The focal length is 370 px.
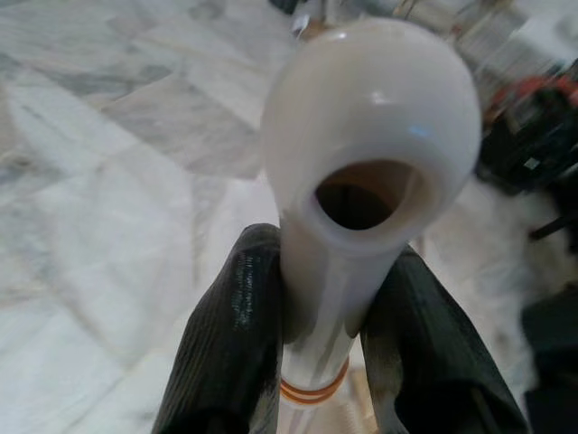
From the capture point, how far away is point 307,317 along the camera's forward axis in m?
0.08

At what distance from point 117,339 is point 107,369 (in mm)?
58

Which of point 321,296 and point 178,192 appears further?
point 178,192

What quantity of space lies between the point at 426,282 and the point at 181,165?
996 mm

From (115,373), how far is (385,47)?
80.6cm

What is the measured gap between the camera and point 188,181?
983 millimetres

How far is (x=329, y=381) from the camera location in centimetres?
10.5

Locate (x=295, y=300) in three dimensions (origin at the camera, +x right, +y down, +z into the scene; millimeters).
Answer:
(1, 17, 75)

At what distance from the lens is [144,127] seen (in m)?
1.01

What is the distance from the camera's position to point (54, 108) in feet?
3.04

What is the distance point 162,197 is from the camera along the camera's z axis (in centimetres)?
92.4

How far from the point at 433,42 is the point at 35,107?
1.09 m

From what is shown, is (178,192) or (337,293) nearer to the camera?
(337,293)

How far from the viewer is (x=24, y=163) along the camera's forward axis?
833mm

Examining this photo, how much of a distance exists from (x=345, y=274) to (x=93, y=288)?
0.84 metres

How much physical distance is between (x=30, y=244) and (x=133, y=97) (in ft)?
1.64

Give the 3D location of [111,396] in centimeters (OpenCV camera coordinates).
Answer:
(-33.6, 33.5, 68.1)

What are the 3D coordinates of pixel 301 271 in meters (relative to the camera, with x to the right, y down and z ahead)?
(0.002, 0.010, 0.067)

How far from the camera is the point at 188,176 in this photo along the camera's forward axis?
3.253ft

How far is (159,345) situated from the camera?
0.76 meters

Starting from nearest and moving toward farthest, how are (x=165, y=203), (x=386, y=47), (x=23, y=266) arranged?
(x=386, y=47) < (x=23, y=266) < (x=165, y=203)

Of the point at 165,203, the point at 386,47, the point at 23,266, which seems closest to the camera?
the point at 386,47

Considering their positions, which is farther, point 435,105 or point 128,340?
point 128,340
